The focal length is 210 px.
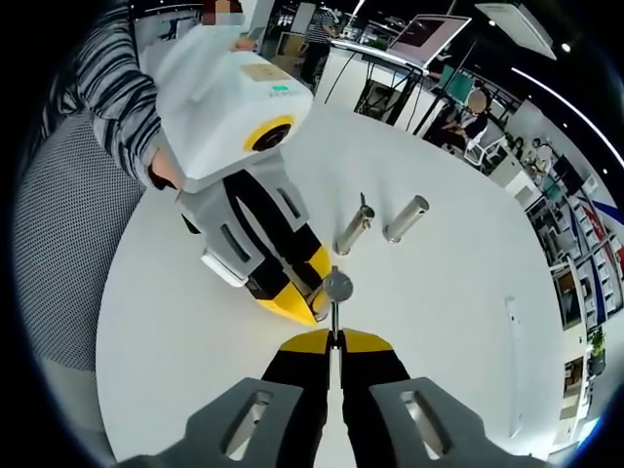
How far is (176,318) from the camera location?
0.132m

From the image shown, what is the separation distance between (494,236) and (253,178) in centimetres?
48.4

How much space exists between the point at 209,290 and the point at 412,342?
0.662 feet

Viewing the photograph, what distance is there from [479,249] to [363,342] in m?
0.337

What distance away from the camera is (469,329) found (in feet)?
0.674

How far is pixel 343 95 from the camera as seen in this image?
5.120 feet

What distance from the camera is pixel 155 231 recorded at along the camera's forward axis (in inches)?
6.32

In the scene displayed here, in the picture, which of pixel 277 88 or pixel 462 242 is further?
pixel 462 242

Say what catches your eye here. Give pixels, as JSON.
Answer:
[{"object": "thin cotter pin", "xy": [335, 314]}]

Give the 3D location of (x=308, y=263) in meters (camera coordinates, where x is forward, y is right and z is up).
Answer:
(0.154, -0.012, -0.019)

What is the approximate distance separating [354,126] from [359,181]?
0.182 metres

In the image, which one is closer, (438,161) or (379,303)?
(379,303)

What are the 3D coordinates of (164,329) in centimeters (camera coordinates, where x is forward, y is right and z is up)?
(12.2, -13.5, -7.6)

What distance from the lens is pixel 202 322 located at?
0.138 metres

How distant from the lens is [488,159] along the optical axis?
7.691 feet

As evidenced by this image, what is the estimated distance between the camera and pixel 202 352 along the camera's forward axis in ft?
0.412

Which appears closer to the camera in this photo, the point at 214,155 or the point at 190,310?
the point at 214,155

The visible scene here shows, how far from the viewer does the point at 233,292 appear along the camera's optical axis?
0.161 m
